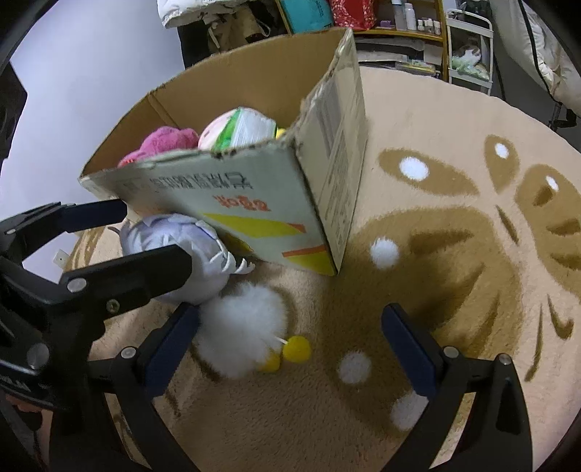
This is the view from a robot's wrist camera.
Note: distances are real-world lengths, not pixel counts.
Calculate the distance from point (347, 322) to point (244, 408).
roughly 89 mm
Please determine whether point (437, 254) is closer to the camera than point (175, 94). (yes/no)
yes
Depth reading at point (220, 306)?
roughly 149 mm
Report the depth value at point (244, 408).
roughly 115 mm
Which lies at a shorter distance from the camera: point (347, 322) or point (217, 262)?
point (217, 262)
How far does point (438, 280) lie from the point of view of this shot?
roughly 118 mm
In three-dimensional space, how far apart are point (175, 94) and point (438, 280)?
roughly 305 mm
What's the length of the vector from point (217, 262) to point (220, 306)?
roughly 62 mm
